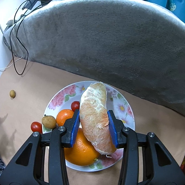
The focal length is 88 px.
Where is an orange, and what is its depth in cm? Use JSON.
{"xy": [80, 152], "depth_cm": 9.2}
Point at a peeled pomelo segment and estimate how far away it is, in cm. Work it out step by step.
Location: (96, 118)
Endpoints: (80, 122), (108, 117)
Size in the image = √((108 − 80)² + (122 − 117)²) = 28 px
Physical size ≈ 3.4 cm
Distance = focal length × physical size / size in the image = 88 × 3.4 / 28 = 10.7 cm
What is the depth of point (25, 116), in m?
0.184
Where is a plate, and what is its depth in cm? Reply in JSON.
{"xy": [58, 98], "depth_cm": 17.6}
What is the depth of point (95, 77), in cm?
21.1
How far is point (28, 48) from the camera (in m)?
0.220
